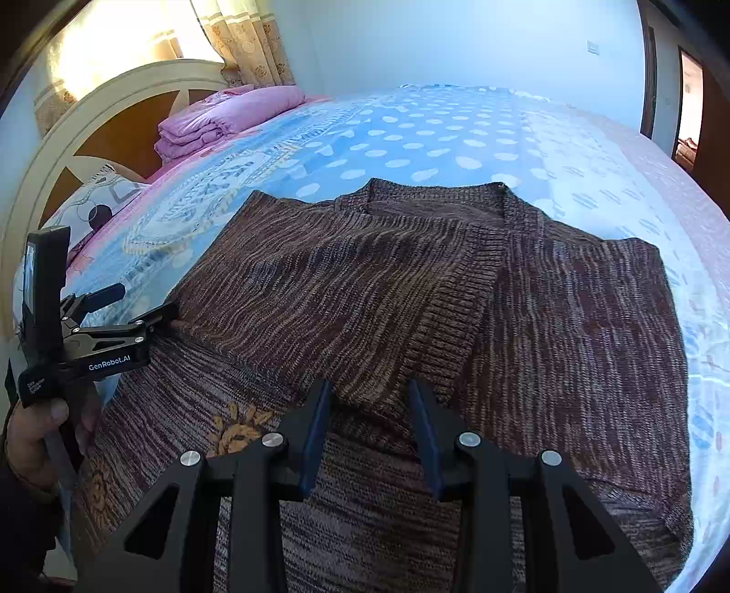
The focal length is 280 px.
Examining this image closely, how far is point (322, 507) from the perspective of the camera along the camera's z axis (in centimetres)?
9.4

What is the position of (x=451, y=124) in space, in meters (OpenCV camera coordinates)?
(0.145, -0.330, 0.390)

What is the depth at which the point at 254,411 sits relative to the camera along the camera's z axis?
128 mm

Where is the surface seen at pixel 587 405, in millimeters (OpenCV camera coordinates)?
(103, 43, 95)

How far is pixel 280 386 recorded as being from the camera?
133mm

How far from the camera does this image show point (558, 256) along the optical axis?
0.15 meters

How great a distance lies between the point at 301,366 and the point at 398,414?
0.05 metres

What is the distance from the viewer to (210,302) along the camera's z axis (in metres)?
0.19

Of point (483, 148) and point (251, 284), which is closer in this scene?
point (251, 284)

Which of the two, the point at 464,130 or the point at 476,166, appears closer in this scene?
the point at 476,166

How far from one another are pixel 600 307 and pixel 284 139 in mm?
590

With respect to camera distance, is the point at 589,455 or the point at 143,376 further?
the point at 143,376

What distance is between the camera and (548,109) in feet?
1.70

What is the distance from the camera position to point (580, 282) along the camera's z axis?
5.34 inches

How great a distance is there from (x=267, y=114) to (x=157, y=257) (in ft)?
2.93

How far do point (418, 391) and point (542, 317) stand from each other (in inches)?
3.31

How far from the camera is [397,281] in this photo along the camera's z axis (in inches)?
5.95
